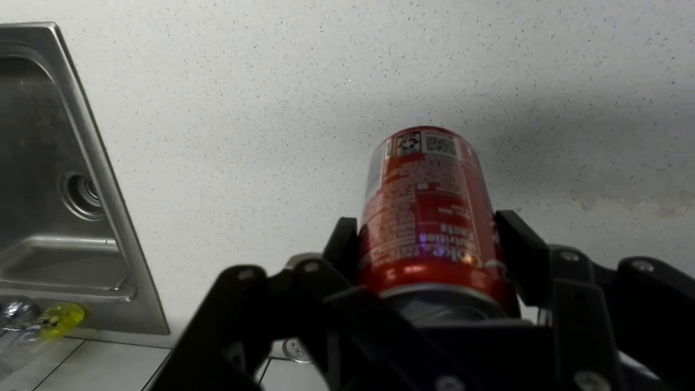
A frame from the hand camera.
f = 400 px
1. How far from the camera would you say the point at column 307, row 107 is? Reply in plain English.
The point at column 307, row 107 appears at a camera distance of 49.9 centimetres.
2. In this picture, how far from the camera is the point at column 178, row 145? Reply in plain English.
The distance from the camera to the point at column 178, row 145 is 56.1 centimetres.
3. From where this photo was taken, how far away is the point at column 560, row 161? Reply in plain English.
The distance between the camera and the point at column 560, row 161 comes out to 46.7 centimetres.
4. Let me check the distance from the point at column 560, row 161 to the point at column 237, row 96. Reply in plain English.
The point at column 560, row 161 and the point at column 237, row 96 sit about 40.2 centimetres from each other.
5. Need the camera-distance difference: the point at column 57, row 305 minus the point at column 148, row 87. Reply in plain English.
How much farther the point at column 57, row 305 is than the point at column 148, row 87 from the camera: 22.7 centimetres.
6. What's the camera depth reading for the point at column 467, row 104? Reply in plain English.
The point at column 467, row 104 sits 46.0 centimetres from the camera.
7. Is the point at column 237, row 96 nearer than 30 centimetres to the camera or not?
no
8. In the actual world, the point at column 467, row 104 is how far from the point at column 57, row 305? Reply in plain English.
A straight line from the point at column 467, row 104 to the point at column 57, row 305 would be 81.7 centimetres long.
